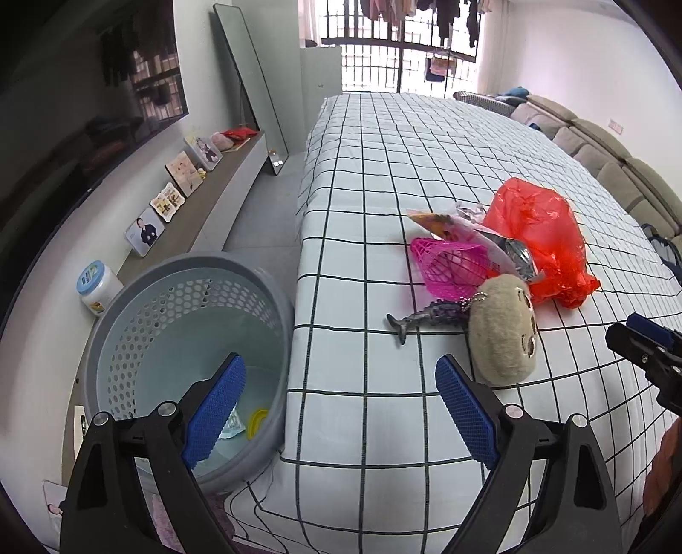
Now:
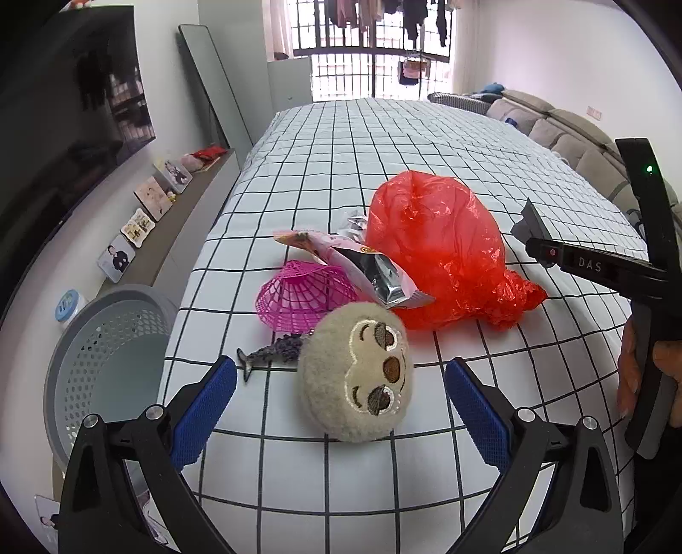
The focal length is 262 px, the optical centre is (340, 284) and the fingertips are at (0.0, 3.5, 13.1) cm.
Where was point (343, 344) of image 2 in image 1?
[515, 302]
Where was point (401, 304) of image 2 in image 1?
[531, 278]
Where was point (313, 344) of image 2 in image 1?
[494, 302]
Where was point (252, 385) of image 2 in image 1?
[407, 348]
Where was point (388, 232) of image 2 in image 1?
[512, 224]
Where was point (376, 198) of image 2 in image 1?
[497, 196]
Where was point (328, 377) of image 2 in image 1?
[511, 326]
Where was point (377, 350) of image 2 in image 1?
[527, 309]
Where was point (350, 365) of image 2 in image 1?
[520, 318]
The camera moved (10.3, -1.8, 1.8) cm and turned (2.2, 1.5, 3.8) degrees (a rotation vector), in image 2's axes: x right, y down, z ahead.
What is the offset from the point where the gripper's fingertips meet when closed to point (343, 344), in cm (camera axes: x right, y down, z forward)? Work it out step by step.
In image 1: (515, 302)
Lens distortion: too large to triangulate
Depth ≈ 11.9 cm
Right of the camera = (x - centre x) × depth / focal length = (343 - 340) × 11.9 / 262 = 0.1 cm
Down from the camera = (y - centre y) × depth / focal length = (344 - 284) × 11.9 / 262 = 2.7 cm
From the fingertips = (right, down, depth) - fingertips = (0.1, 2.7, 11.9) - (0.0, 3.5, 13.1) = (0.1, -0.8, -1.2) cm
Between the fingers? yes
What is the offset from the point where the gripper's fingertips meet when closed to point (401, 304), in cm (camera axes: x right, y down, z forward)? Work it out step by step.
In image 1: (531, 278)
Lens distortion: too large to triangulate
Depth ≈ 14.1 cm
Right of the camera = (x - centre x) × depth / focal length = (401 - 340) × 14.1 / 262 = 3.3 cm
Down from the camera = (y - centre y) × depth / focal length = (304 - 284) × 14.1 / 262 = 1.1 cm
From the fingertips = (right, down, depth) - fingertips = (3.3, 1.1, 14.1) - (0.0, 3.5, 13.1) = (3.3, -2.4, 1.0) cm
Between the fingers? no
